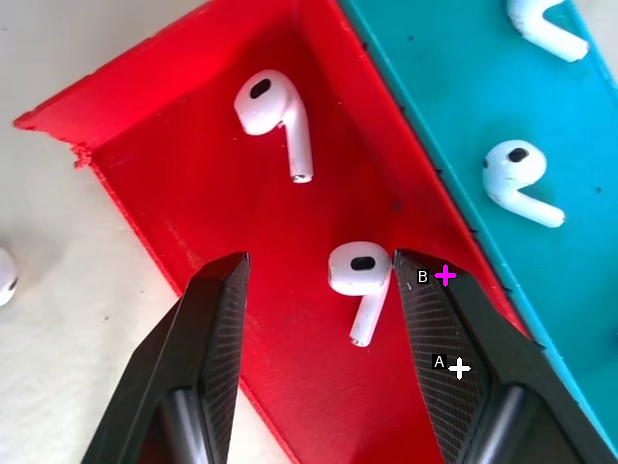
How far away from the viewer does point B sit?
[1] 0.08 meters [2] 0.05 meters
1
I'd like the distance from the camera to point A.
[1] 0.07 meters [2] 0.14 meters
1
